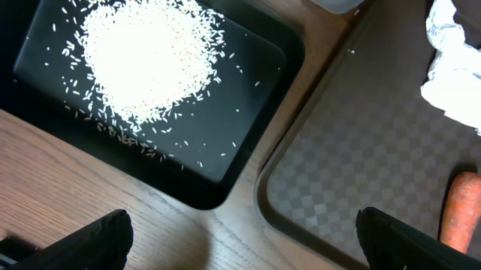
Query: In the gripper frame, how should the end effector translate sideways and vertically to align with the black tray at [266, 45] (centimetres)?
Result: 2.4cm right; 4.6cm up
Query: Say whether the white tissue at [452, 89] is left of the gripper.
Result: No
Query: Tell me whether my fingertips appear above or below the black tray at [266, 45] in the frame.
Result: Below
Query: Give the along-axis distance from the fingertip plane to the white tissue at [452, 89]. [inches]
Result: Approximately 6.6in
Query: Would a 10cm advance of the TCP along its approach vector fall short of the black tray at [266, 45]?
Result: Yes
